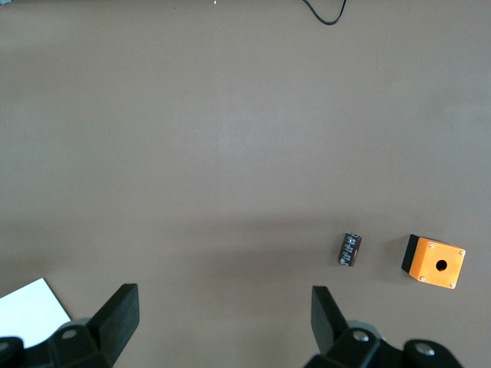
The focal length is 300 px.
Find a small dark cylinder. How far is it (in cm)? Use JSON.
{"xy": [350, 250], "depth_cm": 58.4}
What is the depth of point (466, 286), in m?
0.605
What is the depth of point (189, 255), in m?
0.615
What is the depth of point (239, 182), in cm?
60.3
